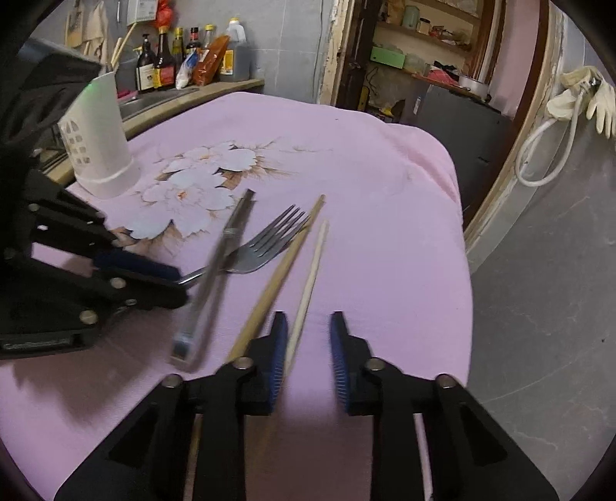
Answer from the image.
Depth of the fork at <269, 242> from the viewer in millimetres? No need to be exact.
163 mm.

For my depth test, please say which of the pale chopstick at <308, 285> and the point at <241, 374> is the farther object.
The pale chopstick at <308, 285>.

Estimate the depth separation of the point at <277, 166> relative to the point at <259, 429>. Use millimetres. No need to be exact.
147 mm.

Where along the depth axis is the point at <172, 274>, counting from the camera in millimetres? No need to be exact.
128 mm.

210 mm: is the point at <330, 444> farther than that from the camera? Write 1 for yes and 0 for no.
0

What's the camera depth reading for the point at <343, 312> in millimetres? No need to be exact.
133 mm.

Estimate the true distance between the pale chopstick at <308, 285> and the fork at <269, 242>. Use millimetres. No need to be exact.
43 mm.

